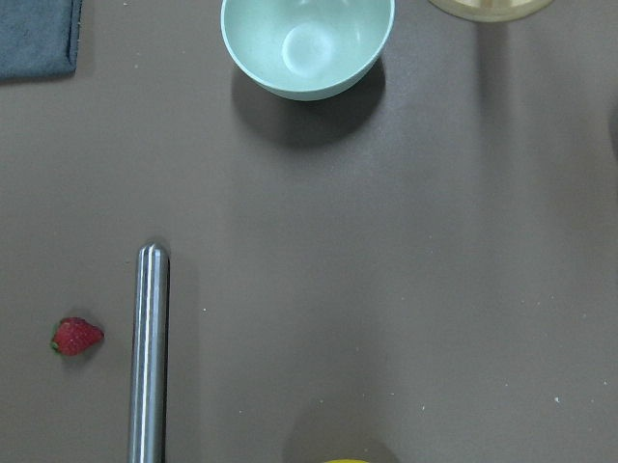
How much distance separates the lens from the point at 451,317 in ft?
1.134

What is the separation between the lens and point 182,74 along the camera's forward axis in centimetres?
40.7

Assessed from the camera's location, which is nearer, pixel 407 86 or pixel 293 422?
pixel 293 422

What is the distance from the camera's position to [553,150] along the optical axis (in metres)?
0.358

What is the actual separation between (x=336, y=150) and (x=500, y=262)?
160mm

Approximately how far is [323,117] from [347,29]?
0.257 feet

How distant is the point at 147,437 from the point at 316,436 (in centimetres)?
12.8

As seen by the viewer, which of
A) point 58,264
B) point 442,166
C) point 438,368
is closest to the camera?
point 438,368

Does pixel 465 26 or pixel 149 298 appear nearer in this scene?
pixel 149 298

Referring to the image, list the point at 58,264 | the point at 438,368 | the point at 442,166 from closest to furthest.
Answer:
the point at 438,368
the point at 442,166
the point at 58,264

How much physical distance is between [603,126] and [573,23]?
3.68 inches

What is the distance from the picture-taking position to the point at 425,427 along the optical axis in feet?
1.098

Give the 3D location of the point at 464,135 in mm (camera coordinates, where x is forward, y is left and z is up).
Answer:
(368, -127, 78)

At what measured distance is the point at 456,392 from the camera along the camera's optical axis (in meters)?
0.336

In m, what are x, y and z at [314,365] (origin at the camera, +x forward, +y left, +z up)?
(0.351, -0.003, -0.106)

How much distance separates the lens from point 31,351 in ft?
1.246

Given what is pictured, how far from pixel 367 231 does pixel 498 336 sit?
12.7 cm

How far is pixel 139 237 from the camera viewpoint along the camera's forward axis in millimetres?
386

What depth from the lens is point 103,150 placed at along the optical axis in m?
0.404

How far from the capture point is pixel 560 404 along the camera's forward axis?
1.071ft

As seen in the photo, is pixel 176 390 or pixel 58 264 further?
pixel 58 264

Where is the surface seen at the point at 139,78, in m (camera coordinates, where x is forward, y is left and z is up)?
(0.411, 0.157, 0.140)

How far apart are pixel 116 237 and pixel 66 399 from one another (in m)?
0.140
